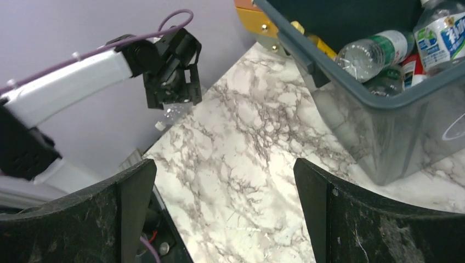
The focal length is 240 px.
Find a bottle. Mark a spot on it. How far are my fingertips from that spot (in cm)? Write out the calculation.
Where the fingertips would meet: pixel (223, 162), depth ≈ 14.9 cm
Bottle: pixel (375, 52), depth ≈ 34.5 cm
Ahead = object depth − fingertip depth = 34.5 − 14.9 = 19.6 cm
Right of the fingertips ≈ 21.3 cm
Down from the fingertips ≈ -13.7 cm
Distance = √(ahead² + right² + down²) = √(19.6² + 21.3² + (-13.7)²) = 32.0 cm
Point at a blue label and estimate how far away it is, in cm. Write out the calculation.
Pixel: (452, 34)
Edge pixels: (452, 24), (452, 57)
Apparent size = 57 − 24 = 33 px
Physical size ≈ 5.3 cm
Depth = focal length × physical size ÷ apparent size = 240 × 5.3 ÷ 33 = 38.5 cm
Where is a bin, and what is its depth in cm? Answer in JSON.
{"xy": [399, 131], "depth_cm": 24.2}
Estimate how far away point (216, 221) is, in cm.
57.7
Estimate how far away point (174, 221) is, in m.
0.64
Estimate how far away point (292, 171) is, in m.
0.55
